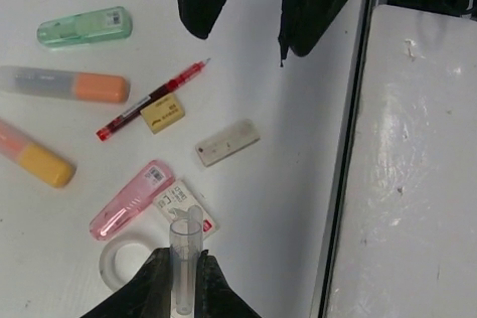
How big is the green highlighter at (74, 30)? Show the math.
True span ≈ 8.7 cm
Endpoints: (37, 38), (131, 20)
Apparent span = √((131 − 37)² + (38 − 20)²) = 96 px
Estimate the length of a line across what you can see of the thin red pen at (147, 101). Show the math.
True span ≈ 12.4 cm
Endpoints: (98, 137), (209, 58)
Apparent span = √((209 − 98)² + (137 − 58)²) = 136 px
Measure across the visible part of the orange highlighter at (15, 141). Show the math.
True span ≈ 2.6 cm
Endpoints: (6, 157), (22, 132)
Apparent span = √((22 − 6)² + (157 − 132)²) = 30 px
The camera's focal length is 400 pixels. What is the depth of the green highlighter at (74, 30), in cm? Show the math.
Depth = focal length × true span ÷ apparent span = 400 × 8.7 ÷ 96 = 36.2 cm
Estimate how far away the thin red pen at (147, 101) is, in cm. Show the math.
Depth = focal length × true span ÷ apparent span = 400 × 12.4 ÷ 136 = 36.5 cm
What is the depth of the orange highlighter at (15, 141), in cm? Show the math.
Depth = focal length × true span ÷ apparent span = 400 × 2.6 ÷ 30 = 34.7 cm
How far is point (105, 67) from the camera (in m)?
0.361
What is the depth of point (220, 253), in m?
0.339
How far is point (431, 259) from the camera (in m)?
0.331
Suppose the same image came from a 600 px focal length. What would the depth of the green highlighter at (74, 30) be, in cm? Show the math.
Depth = focal length × true span ÷ apparent span = 600 × 8.7 ÷ 96 = 54.4 cm
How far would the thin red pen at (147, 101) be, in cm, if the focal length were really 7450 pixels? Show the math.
Depth = focal length × true span ÷ apparent span = 7450 × 12.4 ÷ 136 = 679.3 cm
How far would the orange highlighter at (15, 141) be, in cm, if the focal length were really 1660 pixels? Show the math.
Depth = focal length × true span ÷ apparent span = 1660 × 2.6 ÷ 30 = 143.9 cm
